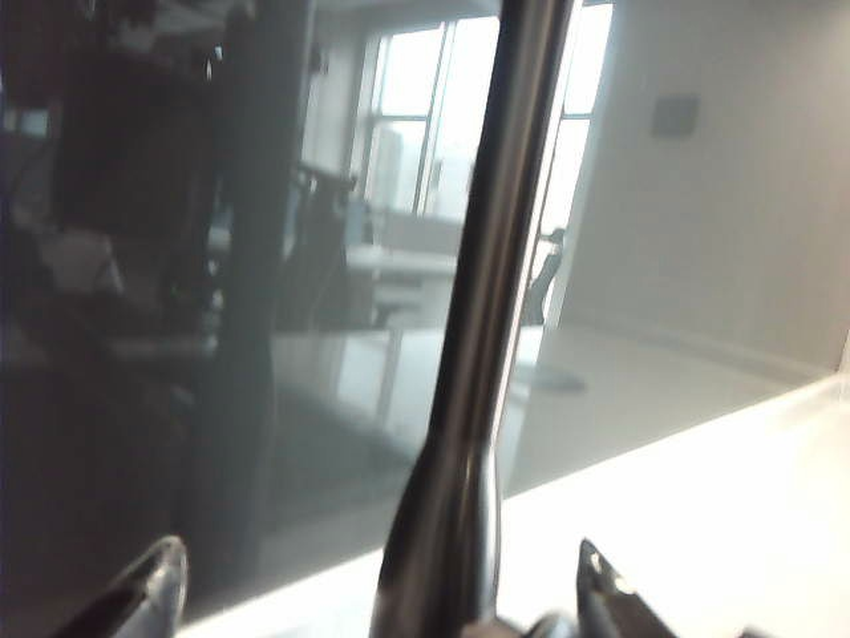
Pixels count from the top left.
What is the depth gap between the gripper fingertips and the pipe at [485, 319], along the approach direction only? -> ~99 millimeters.
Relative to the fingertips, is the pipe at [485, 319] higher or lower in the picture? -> Higher.
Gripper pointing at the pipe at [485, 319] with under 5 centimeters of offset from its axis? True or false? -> True.
